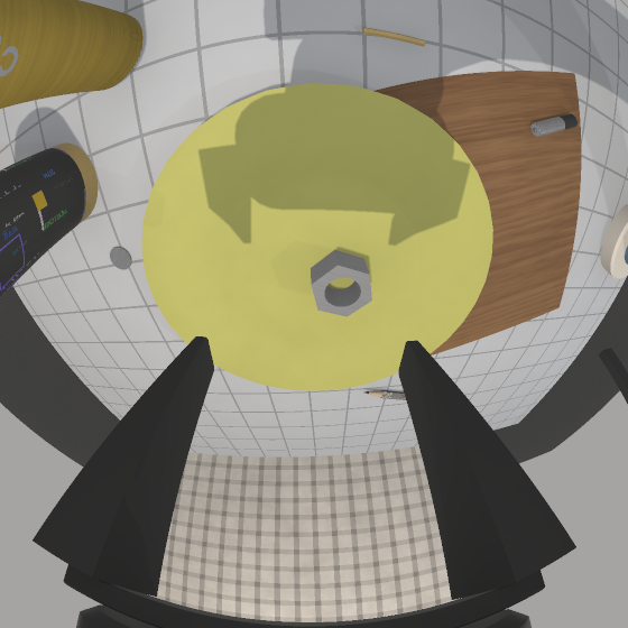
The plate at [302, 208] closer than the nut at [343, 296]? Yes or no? yes
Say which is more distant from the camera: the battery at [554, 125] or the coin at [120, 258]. the coin
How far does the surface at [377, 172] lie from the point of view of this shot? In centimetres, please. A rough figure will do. approximately 15 cm
